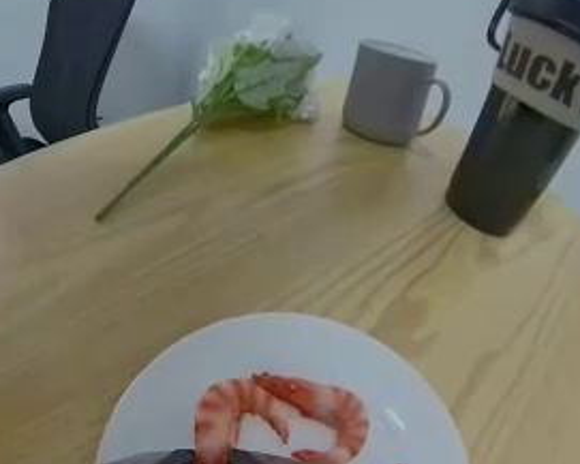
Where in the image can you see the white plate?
[420, 428]

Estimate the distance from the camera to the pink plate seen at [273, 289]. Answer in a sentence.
The camera can't see the pink plate from here.

